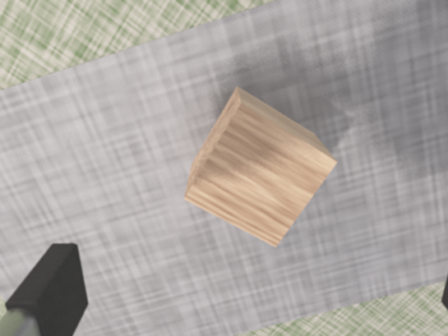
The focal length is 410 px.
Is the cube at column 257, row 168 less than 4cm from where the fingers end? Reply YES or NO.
NO
